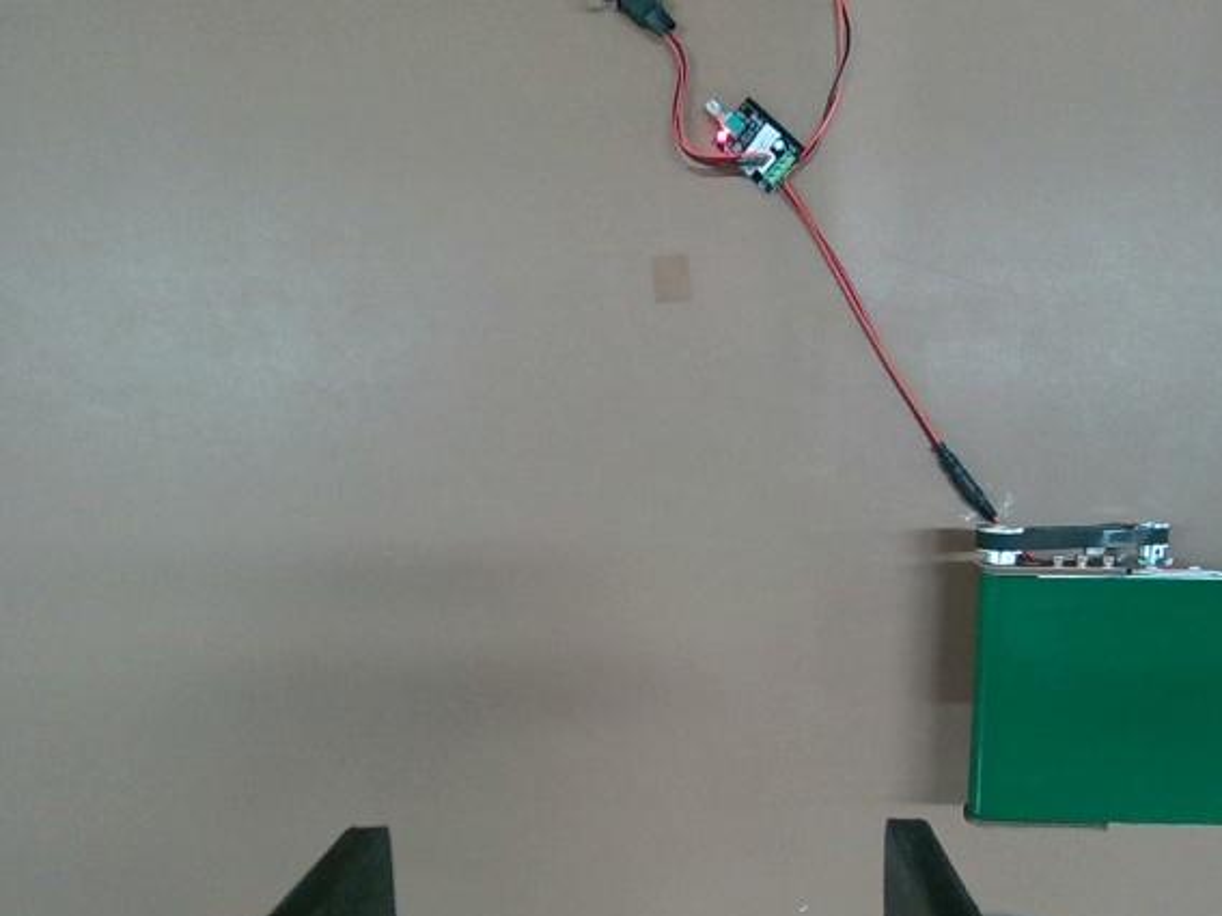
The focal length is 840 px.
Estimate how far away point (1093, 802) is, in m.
0.489
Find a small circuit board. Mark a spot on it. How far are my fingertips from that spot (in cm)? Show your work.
Where the fingertips would meet: at (644, 842), depth: about 16.4 cm
Small circuit board: at (748, 134), depth: about 51.1 cm
Ahead = object depth - fingertip depth = 51.1 - 16.4 = 34.7 cm
Right of the fingertips: about 4.3 cm
Down from the fingertips: about -30.3 cm
Total distance = sqrt(ahead^2 + right^2 + down^2) = sqrt(34.7^2 + 4.3^2 + (-30.3)^2) = 46.3 cm
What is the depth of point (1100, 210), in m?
0.516
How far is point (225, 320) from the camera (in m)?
0.550
